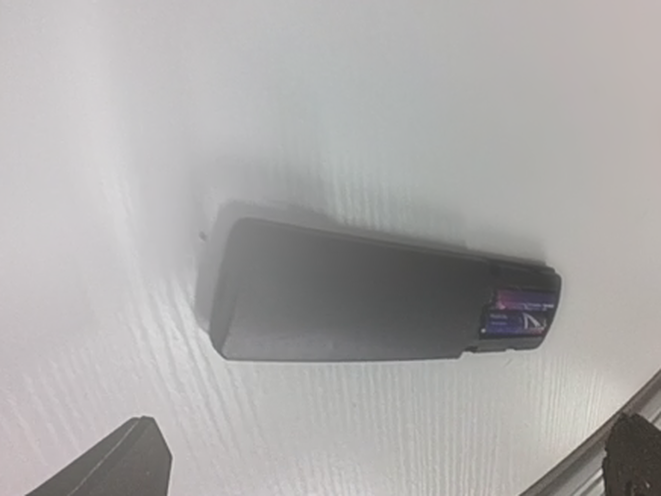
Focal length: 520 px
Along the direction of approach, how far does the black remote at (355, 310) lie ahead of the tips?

Approx. 6.0 centimetres.

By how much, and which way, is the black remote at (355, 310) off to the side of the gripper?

It comes to 0.9 centimetres to the left.

